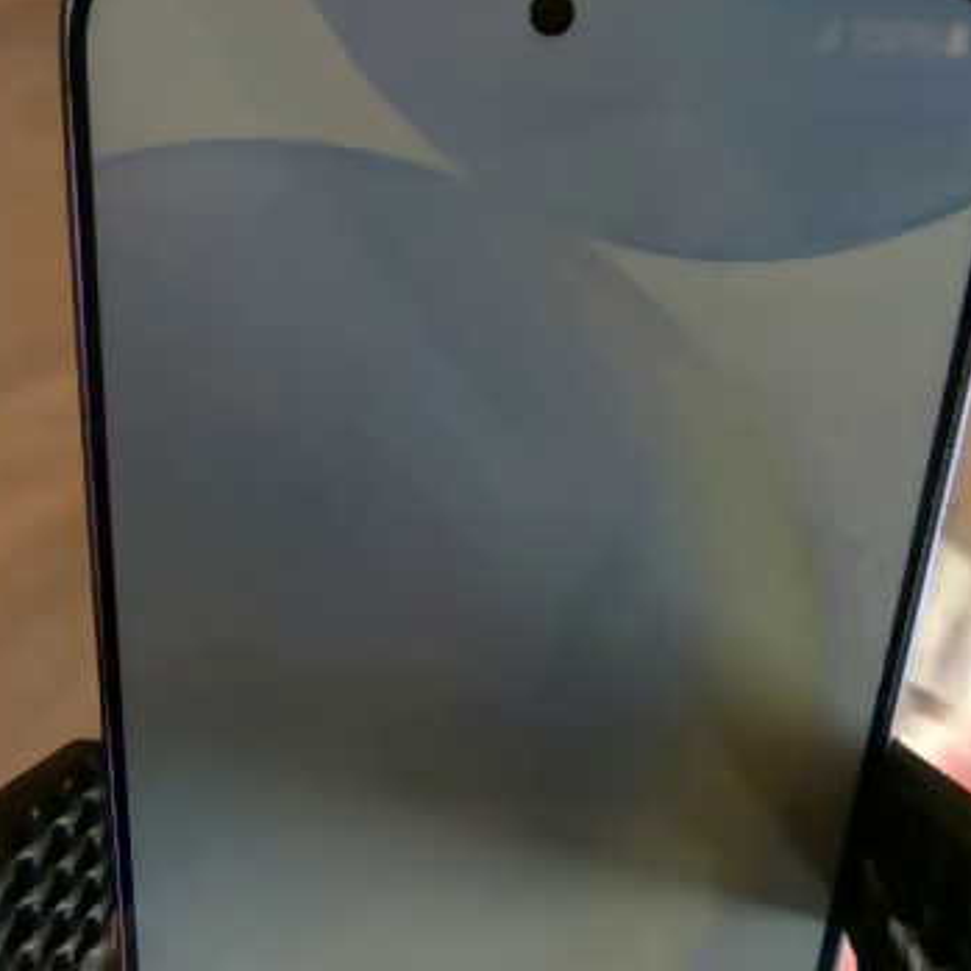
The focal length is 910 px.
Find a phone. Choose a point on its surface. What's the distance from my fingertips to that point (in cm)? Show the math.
Where the fingertips would meet: at (449, 791), depth: about 9.5 cm
Phone: at (541, 235), depth: about 7.3 cm
Forward = object depth - fingertip depth = 7.3 - 9.5 = -2.2 cm
Right of the fingertips: about 0.8 cm
Down from the fingertips: about -5.3 cm
Total distance = sqrt(forward^2 + right^2 + down^2) = sqrt((-2.2)^2 + 0.8^2 + (-5.3)^2) = 5.8 cm
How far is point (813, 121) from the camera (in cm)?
6.9
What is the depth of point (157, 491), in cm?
7.9
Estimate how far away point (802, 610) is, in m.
0.08
